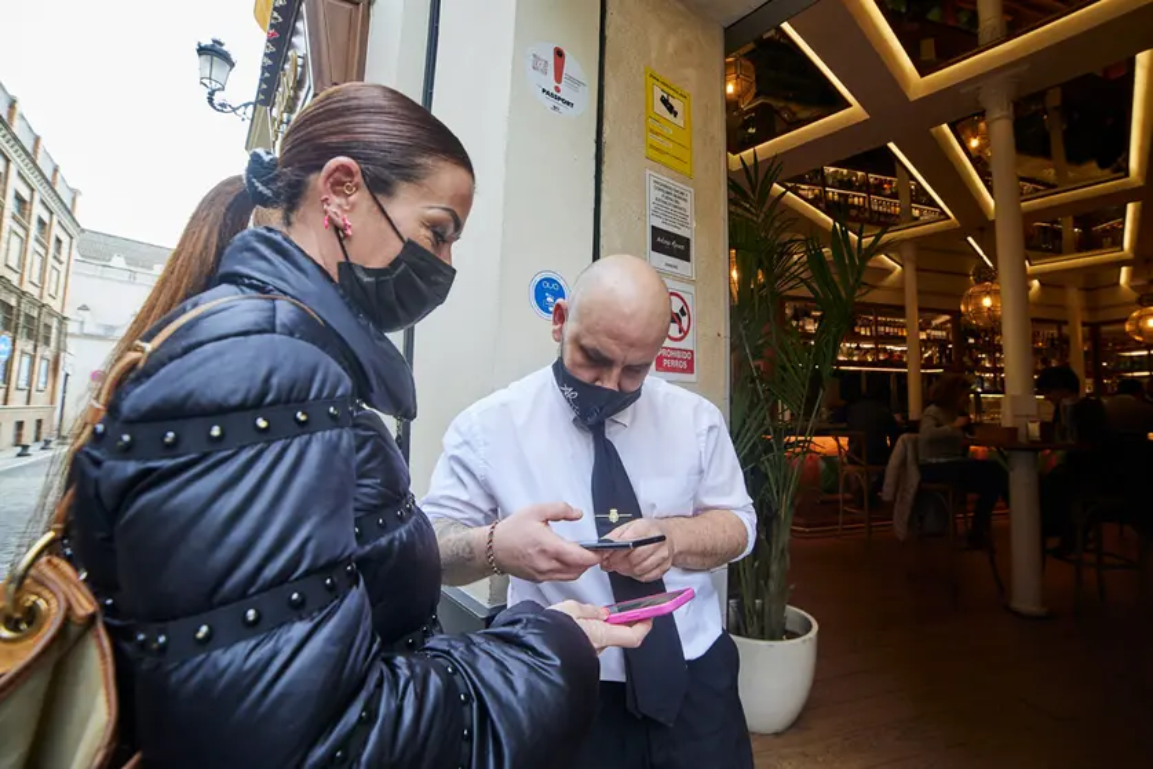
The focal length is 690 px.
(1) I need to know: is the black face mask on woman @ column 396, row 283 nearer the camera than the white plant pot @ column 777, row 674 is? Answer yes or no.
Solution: Yes.
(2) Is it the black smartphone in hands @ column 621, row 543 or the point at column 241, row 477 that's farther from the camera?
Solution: The black smartphone in hands @ column 621, row 543.
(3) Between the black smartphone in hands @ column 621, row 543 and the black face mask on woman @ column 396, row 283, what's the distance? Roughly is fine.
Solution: About 450 mm.
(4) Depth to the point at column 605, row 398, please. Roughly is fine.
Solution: About 1154 mm.
